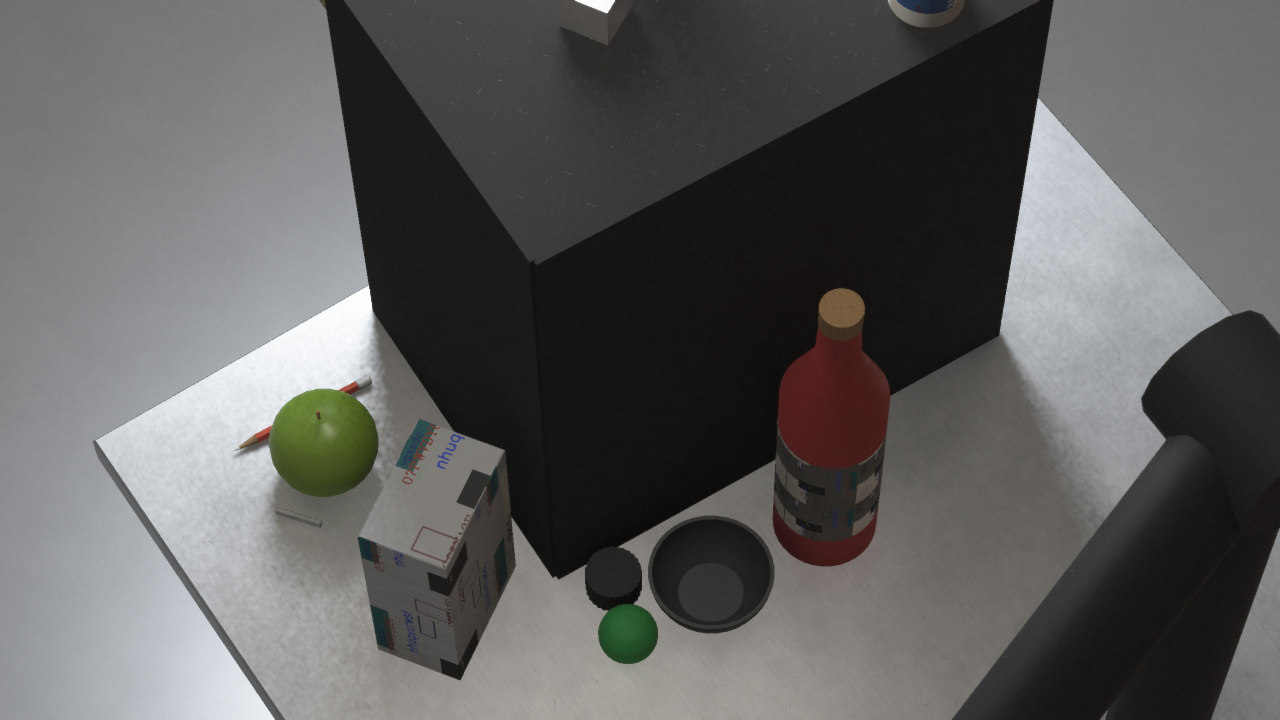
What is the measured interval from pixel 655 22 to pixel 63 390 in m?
1.315

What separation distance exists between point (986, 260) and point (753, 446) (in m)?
0.216

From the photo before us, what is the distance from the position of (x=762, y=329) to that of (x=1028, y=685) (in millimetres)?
594

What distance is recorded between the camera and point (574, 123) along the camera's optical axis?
209.7 centimetres

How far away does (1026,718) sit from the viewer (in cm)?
173.5

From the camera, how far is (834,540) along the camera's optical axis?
7.833 feet

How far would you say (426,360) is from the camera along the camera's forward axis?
2448 millimetres

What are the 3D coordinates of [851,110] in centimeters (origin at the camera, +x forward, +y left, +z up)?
(211.5, -13.4, 15.8)

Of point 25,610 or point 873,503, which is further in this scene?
point 25,610

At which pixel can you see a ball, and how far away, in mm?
(628, 634), 2353 mm

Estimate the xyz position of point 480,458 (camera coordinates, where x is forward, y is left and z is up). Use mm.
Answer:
(2269, 108, -67)

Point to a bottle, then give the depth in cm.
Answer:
(831,441), 226.1 cm

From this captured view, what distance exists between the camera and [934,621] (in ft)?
7.875

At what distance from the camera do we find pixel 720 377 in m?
2.309

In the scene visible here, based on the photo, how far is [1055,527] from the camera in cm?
243.7

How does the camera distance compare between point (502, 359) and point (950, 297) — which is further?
point (950, 297)

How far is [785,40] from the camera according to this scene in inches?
83.76

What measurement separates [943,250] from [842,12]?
270 mm

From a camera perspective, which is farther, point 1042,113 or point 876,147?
point 1042,113
